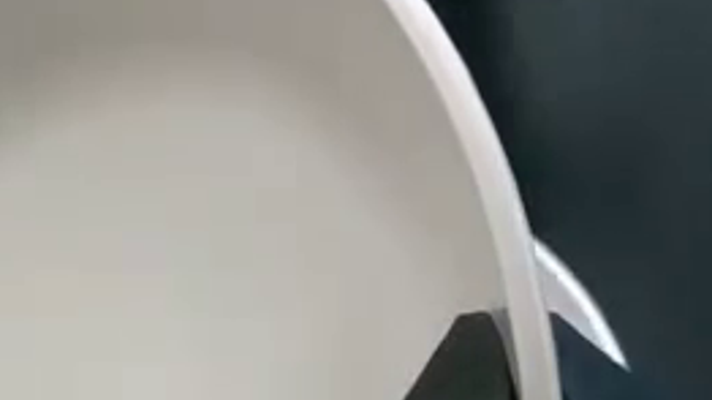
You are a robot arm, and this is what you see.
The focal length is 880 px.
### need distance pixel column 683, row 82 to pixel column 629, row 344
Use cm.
Somewhere around 14.4 centimetres.

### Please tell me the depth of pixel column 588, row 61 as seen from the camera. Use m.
Depth: 0.428 metres.

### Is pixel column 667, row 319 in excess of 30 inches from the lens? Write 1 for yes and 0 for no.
0

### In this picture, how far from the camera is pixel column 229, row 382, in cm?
Maybe 14.9 centimetres.

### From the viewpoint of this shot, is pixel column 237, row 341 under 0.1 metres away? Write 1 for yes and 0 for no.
0

